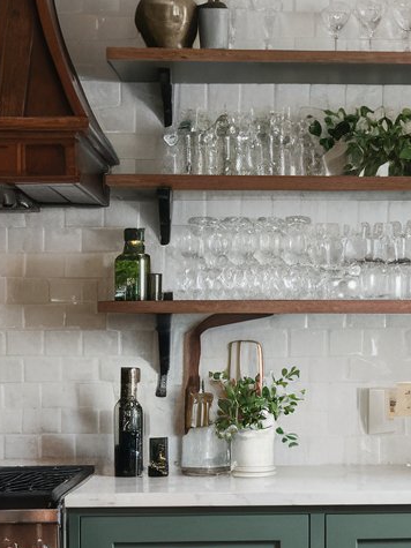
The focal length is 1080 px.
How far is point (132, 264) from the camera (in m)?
3.25
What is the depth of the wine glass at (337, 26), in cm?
336.7
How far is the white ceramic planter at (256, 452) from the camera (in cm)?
320.1
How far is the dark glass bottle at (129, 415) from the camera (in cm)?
323.4
